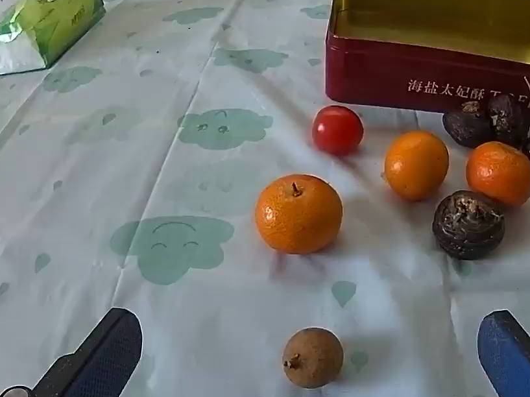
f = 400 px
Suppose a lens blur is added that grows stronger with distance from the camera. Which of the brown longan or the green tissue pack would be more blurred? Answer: the green tissue pack
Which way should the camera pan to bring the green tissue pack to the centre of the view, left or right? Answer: left
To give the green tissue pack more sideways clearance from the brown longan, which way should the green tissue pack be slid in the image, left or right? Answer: left
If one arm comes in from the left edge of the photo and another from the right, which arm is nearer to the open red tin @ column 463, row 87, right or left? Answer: right
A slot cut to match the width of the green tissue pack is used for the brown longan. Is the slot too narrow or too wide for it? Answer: too wide
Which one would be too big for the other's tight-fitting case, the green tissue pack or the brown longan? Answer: the green tissue pack
